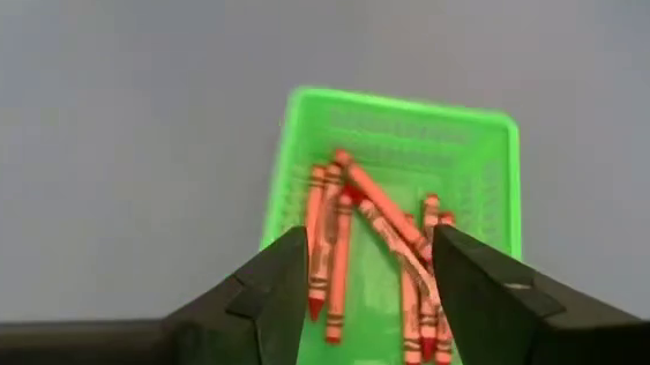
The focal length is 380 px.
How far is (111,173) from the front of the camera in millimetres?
231

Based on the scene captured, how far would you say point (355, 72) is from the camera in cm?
25.5

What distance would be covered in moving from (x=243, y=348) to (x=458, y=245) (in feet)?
0.187

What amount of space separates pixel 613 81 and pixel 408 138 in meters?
0.169

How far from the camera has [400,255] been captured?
0.664 ft

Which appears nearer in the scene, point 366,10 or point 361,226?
point 361,226

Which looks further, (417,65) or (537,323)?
(417,65)

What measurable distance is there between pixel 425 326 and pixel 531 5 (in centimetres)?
24.3

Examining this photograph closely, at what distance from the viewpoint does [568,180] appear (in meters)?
0.232

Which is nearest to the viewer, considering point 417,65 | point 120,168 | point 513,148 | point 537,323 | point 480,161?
point 537,323

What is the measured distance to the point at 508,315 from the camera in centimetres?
6.7

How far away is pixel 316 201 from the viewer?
0.200 m

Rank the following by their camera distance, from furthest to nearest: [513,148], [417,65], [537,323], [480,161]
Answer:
1. [417,65]
2. [480,161]
3. [513,148]
4. [537,323]

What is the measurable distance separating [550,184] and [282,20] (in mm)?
210

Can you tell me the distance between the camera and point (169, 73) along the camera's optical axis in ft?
0.832

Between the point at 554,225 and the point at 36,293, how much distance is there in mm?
301

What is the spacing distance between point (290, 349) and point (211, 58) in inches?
8.81

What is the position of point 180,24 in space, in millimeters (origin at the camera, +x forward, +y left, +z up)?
(266, 101, 110)

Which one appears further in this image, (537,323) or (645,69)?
(645,69)

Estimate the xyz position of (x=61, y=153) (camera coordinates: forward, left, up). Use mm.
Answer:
(236, 163, 18)

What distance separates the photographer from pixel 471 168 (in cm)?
21.9

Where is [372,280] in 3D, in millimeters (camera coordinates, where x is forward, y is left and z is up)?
(210, -27, -55)

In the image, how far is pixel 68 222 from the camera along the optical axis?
0.222m
